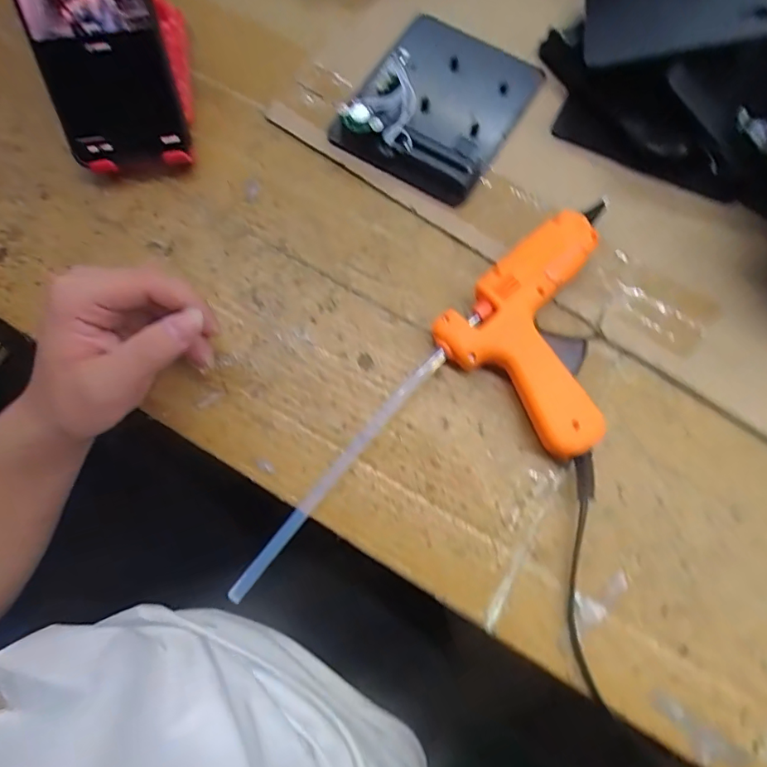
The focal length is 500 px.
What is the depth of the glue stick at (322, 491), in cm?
29.5
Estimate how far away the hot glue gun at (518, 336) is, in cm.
30.4
